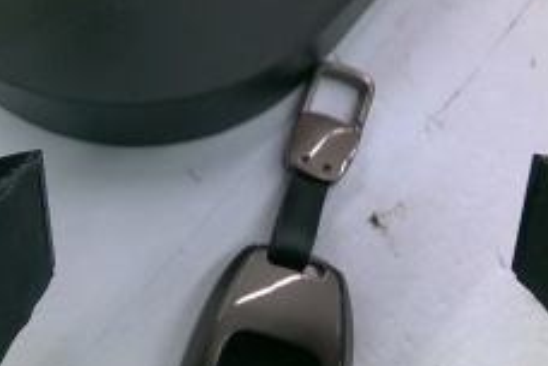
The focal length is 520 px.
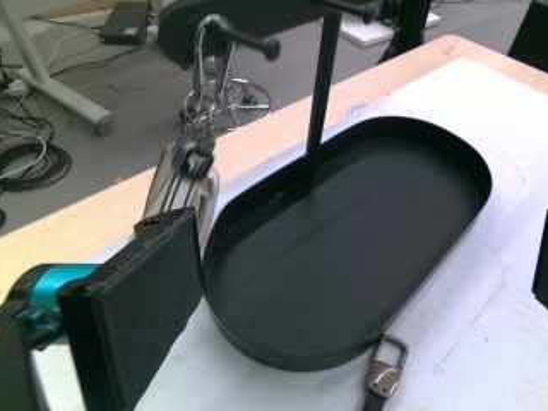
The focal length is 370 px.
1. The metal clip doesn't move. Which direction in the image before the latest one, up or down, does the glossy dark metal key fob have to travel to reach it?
Up.
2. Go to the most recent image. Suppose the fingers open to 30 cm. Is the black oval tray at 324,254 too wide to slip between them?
No.
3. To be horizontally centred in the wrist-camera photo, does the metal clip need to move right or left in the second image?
Left.
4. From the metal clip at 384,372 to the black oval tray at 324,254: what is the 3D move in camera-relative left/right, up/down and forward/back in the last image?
4.0 cm to the left, 6.9 cm up, 6.5 cm forward.
